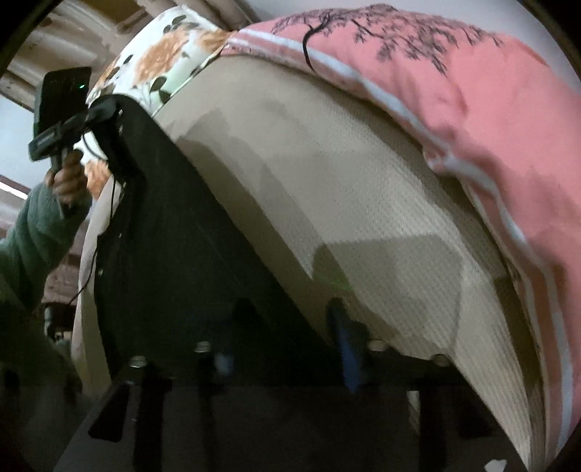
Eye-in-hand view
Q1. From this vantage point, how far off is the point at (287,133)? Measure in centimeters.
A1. 16

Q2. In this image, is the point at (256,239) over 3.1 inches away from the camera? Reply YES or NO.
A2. YES

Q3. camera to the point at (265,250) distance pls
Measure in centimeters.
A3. 15

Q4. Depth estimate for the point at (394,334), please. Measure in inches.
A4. 4

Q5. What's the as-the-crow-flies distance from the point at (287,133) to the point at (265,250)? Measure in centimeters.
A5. 9

